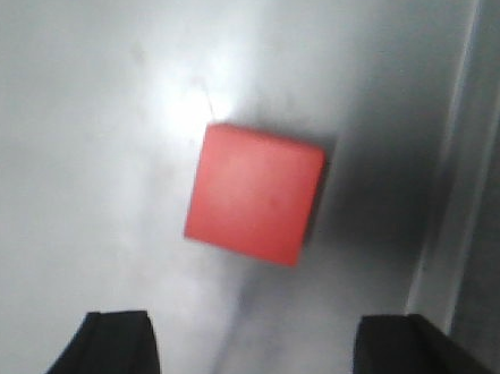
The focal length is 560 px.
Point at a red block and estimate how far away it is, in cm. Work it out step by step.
Pixel: (257, 178)
Edge pixels: (237, 251), (269, 134)
Span in pixels = sqrt((269 - 237)**2 + (251 - 134)**2) = 121 px
Real span ~ 3.5 cm
Distance = focal length * real span / span in pixels = 560 * 3.5 / 121 = 16.2 cm
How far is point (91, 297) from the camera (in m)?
0.215
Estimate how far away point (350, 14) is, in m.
0.184
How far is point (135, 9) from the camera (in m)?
0.193
